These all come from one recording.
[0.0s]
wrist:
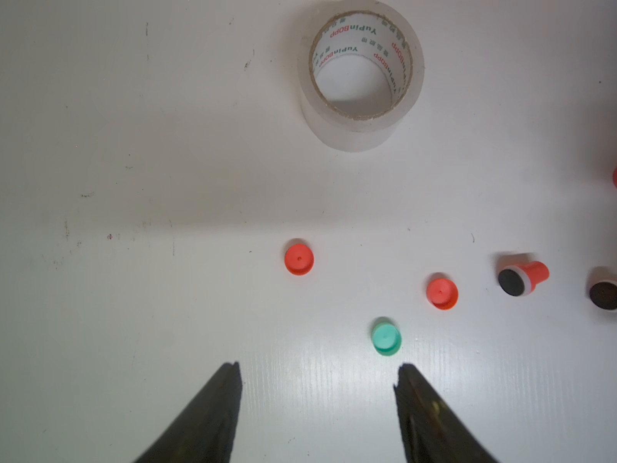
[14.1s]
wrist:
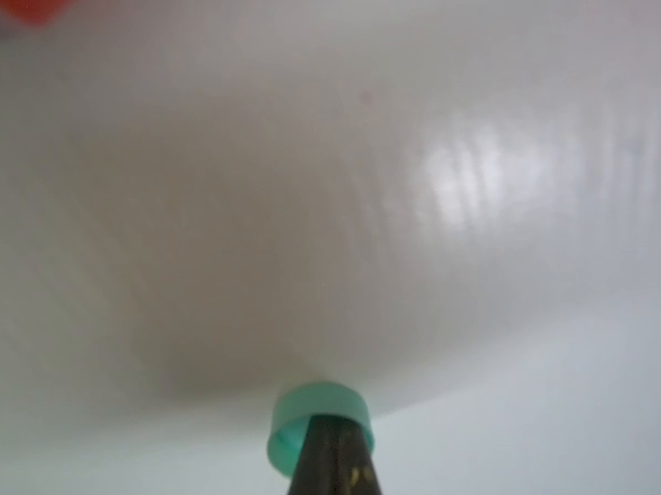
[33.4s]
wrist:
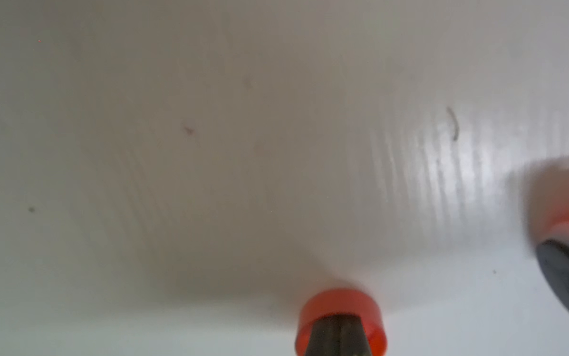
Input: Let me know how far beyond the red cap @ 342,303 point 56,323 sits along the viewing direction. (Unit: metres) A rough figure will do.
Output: Point 56,323 is farther by 0.02 m.
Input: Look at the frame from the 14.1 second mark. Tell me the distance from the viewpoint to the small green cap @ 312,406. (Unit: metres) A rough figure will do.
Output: It's roughly 0.09 m from the lens.
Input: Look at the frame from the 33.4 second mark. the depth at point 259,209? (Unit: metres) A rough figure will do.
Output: 0.08 m from the camera.
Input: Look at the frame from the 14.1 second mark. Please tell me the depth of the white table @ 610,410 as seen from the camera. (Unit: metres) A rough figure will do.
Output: That's 0.10 m.
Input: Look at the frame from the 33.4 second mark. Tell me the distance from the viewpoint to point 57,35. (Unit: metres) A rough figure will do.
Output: Approximately 0.07 m.
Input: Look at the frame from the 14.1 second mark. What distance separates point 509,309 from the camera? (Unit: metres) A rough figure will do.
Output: Point 509,309 sits about 0.08 m away.
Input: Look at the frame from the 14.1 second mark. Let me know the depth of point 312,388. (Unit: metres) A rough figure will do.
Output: Roughly 0.09 m from the viewpoint.
